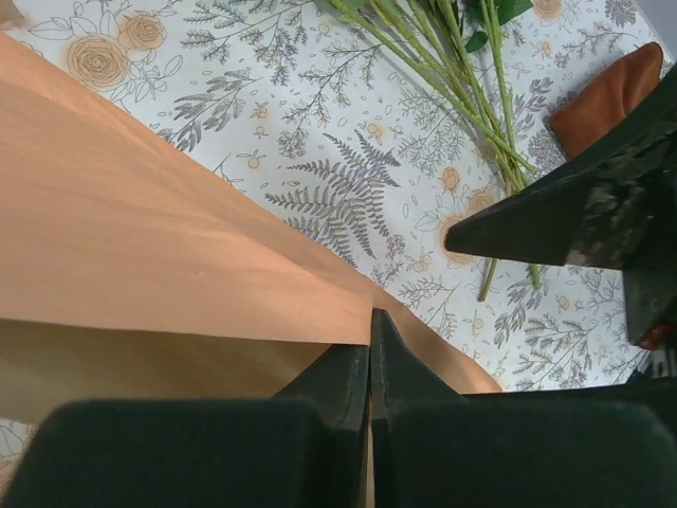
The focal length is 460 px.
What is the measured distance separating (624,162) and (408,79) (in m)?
0.28

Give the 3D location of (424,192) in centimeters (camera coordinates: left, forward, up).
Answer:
(-7.7, 39.9, 5.5)

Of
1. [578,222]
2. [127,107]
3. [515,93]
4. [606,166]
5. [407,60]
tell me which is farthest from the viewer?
[515,93]

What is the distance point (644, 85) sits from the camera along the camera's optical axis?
1.456 feet

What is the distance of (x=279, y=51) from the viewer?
0.38m

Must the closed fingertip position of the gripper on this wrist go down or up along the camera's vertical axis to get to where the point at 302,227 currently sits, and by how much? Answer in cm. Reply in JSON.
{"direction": "up", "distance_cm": 4.2}

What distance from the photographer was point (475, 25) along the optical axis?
43.1 centimetres

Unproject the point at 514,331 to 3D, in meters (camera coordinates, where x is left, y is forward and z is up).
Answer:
(-0.164, 0.409, -0.072)

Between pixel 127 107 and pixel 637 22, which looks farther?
pixel 637 22

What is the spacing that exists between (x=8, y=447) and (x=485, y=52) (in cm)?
49.0

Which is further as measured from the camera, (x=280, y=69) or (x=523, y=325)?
(x=523, y=325)

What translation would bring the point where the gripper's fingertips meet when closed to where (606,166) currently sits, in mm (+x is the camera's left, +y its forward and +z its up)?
(-85, 7, 52)

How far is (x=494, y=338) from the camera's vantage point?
1.323 feet

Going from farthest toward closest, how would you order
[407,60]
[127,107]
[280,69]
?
1. [407,60]
2. [280,69]
3. [127,107]

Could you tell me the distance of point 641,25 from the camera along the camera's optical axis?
49.5cm

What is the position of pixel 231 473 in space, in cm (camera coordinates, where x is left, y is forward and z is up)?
(0.7, 3.1, -1.5)

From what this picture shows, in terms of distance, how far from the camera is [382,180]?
390 millimetres

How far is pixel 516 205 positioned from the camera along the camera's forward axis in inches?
7.08

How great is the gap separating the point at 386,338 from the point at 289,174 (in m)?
0.28

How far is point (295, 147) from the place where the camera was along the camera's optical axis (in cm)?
37.2

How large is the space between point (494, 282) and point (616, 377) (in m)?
0.17

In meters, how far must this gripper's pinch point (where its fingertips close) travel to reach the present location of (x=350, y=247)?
0.23

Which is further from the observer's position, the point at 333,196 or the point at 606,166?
the point at 333,196

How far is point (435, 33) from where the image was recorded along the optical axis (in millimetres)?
418

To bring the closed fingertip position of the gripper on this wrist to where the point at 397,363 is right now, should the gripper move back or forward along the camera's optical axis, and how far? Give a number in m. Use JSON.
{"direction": "back", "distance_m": 0.054}

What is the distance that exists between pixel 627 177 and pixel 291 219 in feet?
0.83

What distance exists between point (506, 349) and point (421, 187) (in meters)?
0.17
